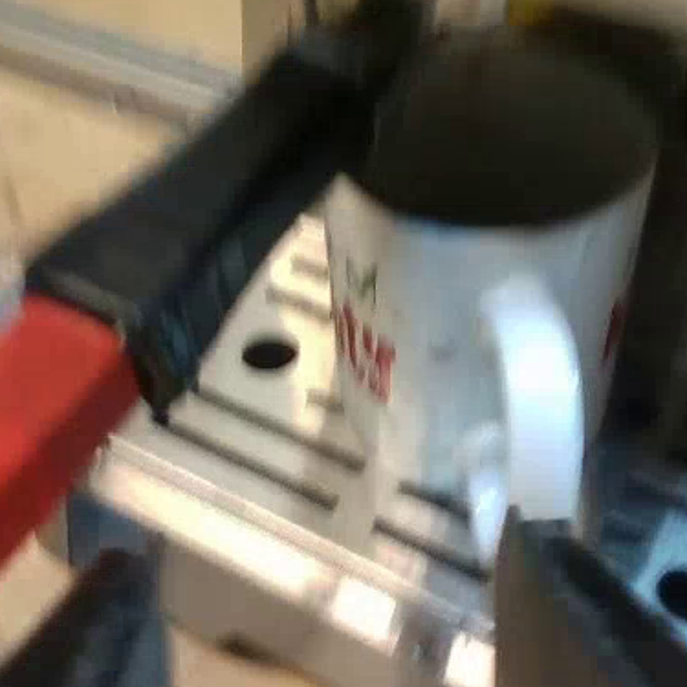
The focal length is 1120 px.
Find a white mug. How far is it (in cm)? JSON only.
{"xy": [484, 237], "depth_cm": 25.2}
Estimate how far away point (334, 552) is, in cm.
31.6
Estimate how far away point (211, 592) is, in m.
0.331
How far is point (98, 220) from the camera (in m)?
0.195
